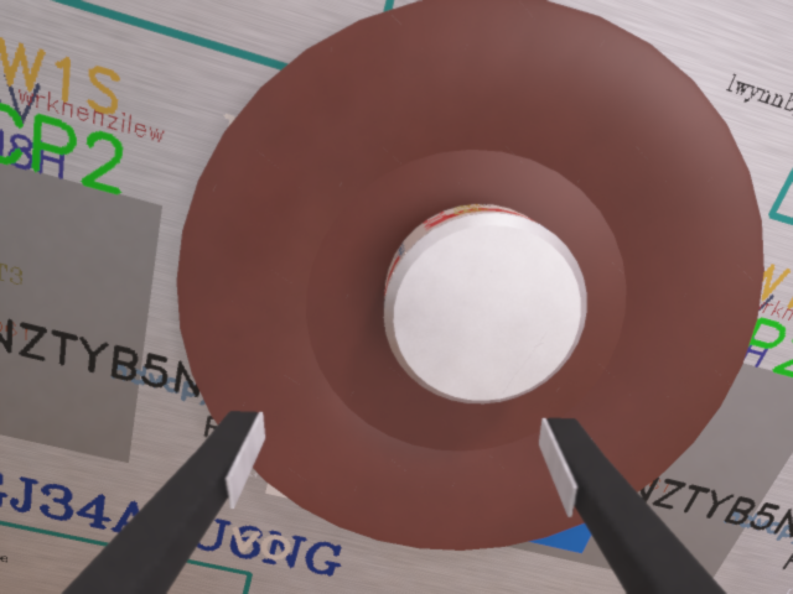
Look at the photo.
Question: Identify whether the end effector should move up or down in the wrist image to point at the can @ [483, 305].
Answer: up

Question: Identify whether the end effector should move up or down in the wrist image to point at the plate @ [423, 152].
Answer: up

Question: Identify whether the end effector should move up or down in the wrist image to point at point [486, 516].
Answer: down

Question: Identify whether the end effector should move up or down in the wrist image to point at point [267, 485].
Answer: down

Question: The can @ [483, 305], relative to the gripper: left side or right side?
Answer: right

Question: Do you know how far the fingertips are from point [129, 349]?
Answer: approx. 171 mm

Question: Sideways, where's the plate @ [423, 152] compared to the fingertips?
Answer: right 8 mm

